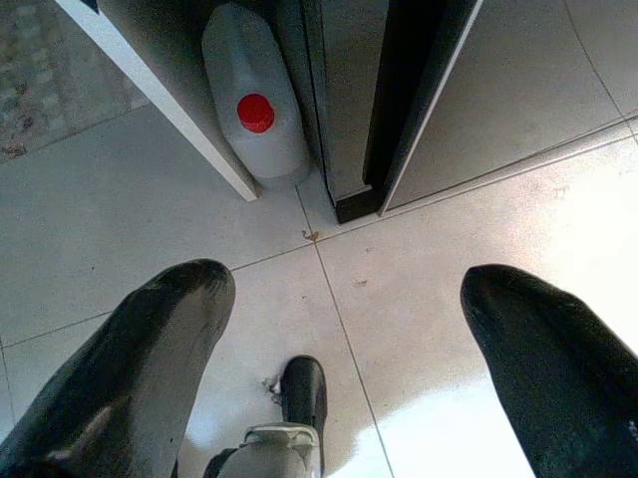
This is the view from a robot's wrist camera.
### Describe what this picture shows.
Dark gripper fingers are held above a pale tiled floor, with a plastic jug tucked in a gap between pieces of furniture.

### the depth at the red cap located at (256, 112), in m? No need to be exact.
0.49

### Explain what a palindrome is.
A palindrome is a word or phrase that reads the same forwards and backwards.

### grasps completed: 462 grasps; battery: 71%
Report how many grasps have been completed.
462 grasps

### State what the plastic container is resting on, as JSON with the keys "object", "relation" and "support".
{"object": "plastic container", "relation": "on", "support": "tiled floor"}

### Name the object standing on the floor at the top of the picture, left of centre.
It is a translucent white plastic jug with a red lid.

### Test: the red cap located at (256, 112) width greater than 0.02 m? True or false?
True

